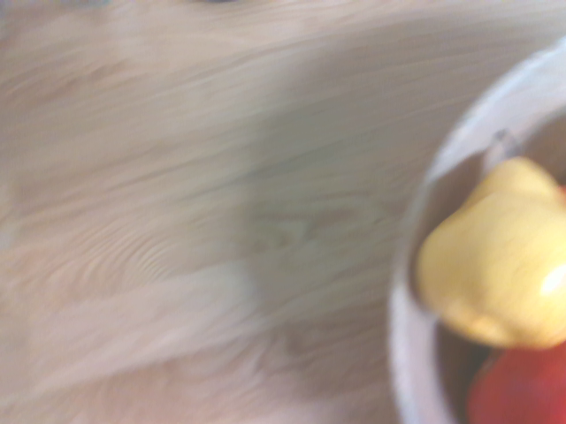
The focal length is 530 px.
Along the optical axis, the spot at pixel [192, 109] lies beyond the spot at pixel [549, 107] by 10.1cm.
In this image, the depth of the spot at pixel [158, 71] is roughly 40.3cm.
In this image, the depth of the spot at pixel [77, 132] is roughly 39.3cm.
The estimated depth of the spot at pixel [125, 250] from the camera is 37.5cm.
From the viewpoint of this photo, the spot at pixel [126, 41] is 40.8cm away.
